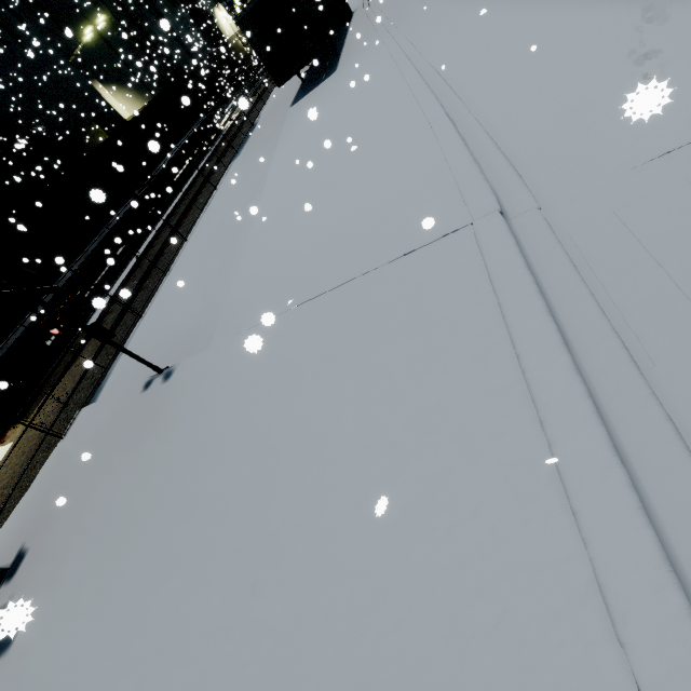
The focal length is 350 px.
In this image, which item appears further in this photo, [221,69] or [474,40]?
[221,69]

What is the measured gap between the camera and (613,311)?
3.07m

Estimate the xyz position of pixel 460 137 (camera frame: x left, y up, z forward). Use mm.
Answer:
(-1928, 3485, 5793)

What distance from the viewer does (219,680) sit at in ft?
9.41

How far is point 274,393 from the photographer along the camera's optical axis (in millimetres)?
4664

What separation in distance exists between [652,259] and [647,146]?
68.9 inches

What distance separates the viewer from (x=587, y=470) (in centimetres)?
228

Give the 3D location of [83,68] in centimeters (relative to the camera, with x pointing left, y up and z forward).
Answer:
(2091, 2212, 2759)

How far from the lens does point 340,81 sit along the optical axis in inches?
543

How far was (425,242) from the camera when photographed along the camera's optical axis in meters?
4.70

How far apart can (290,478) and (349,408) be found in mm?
961

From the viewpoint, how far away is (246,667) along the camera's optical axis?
2.80 meters

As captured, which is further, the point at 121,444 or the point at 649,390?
the point at 121,444

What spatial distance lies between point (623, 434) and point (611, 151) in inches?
141

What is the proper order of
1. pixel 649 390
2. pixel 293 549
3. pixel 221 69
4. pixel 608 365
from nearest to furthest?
pixel 649 390 → pixel 608 365 → pixel 293 549 → pixel 221 69

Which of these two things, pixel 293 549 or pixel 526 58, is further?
pixel 526 58

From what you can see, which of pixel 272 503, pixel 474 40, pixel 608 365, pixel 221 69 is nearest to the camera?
pixel 608 365

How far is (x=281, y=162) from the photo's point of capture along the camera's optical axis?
11.7 metres

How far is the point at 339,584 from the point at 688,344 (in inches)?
129

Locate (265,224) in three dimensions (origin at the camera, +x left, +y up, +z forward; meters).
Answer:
(2.08, 3.15, 8.95)

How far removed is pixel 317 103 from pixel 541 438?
15.6 metres

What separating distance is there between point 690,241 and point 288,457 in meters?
4.35

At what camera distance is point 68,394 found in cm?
980
